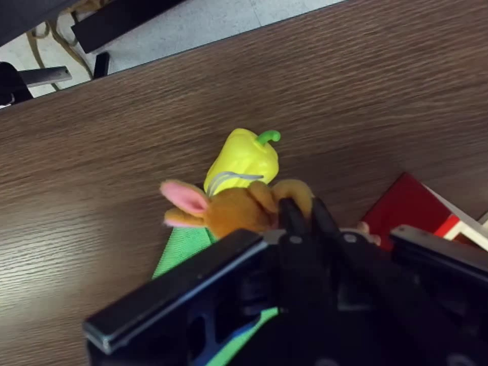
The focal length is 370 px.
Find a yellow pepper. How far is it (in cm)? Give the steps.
Pixel: (246, 163)
Edge pixels: (215, 161), (278, 165)
Apparent size = sqrt((278 - 215)^2 + (165 - 161)^2) = 63 px
Real size ≈ 4.9 cm
Depth = focal length * real size / apparent size = 370 * 4.9 / 63 = 28.8 cm
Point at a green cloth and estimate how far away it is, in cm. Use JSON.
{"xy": [189, 239], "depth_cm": 33.2}
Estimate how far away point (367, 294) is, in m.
0.100
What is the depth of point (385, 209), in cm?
29.1
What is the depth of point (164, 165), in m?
0.318
